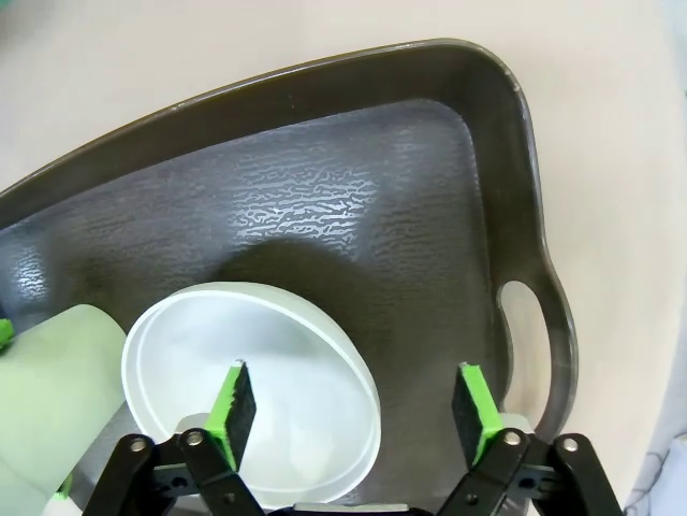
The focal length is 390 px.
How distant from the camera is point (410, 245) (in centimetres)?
17.5

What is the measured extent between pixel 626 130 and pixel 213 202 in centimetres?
20.5

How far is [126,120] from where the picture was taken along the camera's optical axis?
0.174m

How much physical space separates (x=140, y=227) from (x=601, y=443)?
31.2cm

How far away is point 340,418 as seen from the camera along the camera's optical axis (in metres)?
0.176

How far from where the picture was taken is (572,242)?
16.8cm

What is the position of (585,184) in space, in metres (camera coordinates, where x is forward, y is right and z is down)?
(0.159, 0.114, -0.039)

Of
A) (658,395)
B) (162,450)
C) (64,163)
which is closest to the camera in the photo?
(162,450)

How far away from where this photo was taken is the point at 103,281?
0.199 meters

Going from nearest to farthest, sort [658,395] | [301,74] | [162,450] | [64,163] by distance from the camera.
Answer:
[162,450] → [301,74] → [64,163] → [658,395]

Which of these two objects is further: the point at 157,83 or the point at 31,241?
the point at 31,241

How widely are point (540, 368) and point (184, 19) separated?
0.253 metres

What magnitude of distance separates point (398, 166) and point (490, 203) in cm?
4.3

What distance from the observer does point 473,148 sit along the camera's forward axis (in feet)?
0.521

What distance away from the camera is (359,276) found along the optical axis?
18.1cm

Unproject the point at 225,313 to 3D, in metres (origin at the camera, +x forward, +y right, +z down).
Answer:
(0.169, -0.053, 0.021)

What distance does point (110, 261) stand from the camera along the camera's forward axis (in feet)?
0.638

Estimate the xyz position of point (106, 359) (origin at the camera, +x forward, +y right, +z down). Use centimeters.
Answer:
(18.5, -13.2, 5.2)

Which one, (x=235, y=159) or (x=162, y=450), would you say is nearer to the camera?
(x=162, y=450)

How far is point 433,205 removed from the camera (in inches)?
6.64

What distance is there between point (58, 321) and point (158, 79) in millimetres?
141

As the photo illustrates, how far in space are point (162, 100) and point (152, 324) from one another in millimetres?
109
